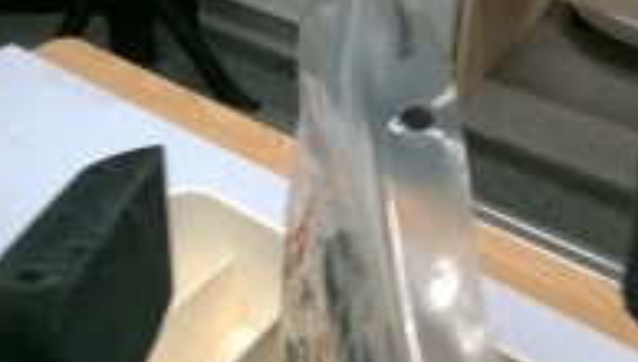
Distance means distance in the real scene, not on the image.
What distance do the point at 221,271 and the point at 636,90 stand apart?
1.575m

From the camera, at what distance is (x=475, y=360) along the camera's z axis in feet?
0.269

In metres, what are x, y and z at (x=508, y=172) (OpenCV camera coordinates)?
(0.397, -0.018, 1.488)

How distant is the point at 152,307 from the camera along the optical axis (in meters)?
0.092

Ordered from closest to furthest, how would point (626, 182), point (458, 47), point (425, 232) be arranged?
point (425, 232) < point (626, 182) < point (458, 47)

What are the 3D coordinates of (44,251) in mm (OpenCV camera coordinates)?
(-28, 7, 73)

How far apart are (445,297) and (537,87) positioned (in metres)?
1.737

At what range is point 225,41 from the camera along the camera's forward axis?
189.5 centimetres

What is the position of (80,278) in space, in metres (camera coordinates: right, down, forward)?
(-0.023, 0.009, 0.070)

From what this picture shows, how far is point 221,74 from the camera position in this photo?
1.629 m

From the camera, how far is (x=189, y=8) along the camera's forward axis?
170.3cm

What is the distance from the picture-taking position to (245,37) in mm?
1898

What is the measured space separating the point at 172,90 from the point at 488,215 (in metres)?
0.877

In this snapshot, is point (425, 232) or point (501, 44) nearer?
point (425, 232)

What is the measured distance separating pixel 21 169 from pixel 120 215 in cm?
51.0

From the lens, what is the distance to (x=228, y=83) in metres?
1.627

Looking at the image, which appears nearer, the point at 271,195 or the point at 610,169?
the point at 271,195

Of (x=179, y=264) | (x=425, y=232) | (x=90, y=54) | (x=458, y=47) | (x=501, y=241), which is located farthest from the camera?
(x=458, y=47)

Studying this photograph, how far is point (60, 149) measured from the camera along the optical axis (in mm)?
567

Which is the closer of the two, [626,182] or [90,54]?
[90,54]

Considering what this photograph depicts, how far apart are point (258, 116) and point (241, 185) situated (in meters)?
1.092

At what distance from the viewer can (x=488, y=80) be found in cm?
174.3

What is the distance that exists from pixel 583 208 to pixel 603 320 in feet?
3.317
